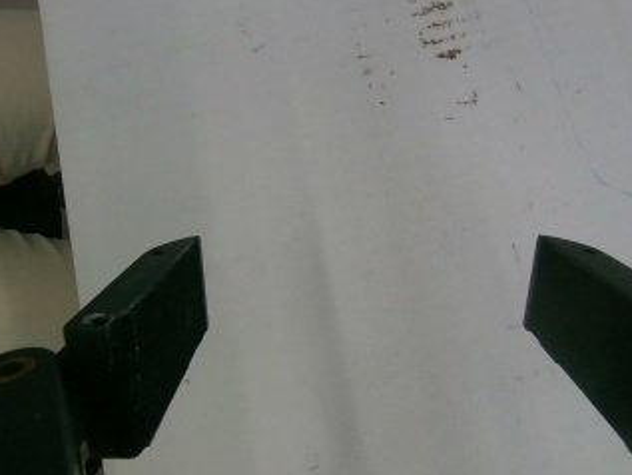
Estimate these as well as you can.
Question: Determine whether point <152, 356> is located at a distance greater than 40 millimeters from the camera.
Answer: yep

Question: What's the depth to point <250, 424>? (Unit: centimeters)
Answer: The camera is 22.0 centimeters from point <250, 424>.

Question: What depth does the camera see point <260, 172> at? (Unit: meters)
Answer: Approximately 0.246 meters.

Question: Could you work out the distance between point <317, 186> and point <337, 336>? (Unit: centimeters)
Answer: Close to 8.4 centimeters.

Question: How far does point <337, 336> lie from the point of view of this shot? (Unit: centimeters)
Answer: Approximately 23.1 centimeters.

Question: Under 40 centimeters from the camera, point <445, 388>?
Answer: yep

